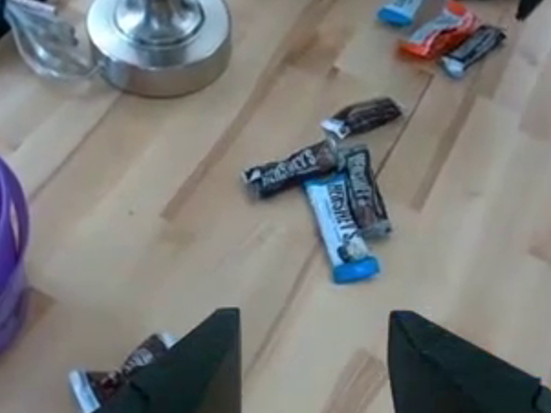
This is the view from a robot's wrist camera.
1. Estimate how far from the lens pixel 196,37 is. Give it in centimetres. Roughly is fine. Leave out the unit.
51
2. Give me the depth of pixel 35,326. Give it in centimetres. Roughly is fine. Leave out the unit.
40
3. Taking 10 cm as the threshold, is pixel 13,262 beyond it from the camera? Reply YES or NO.
YES
4. Pixel 436,161 closer than pixel 110,315? Reply YES or NO.
NO
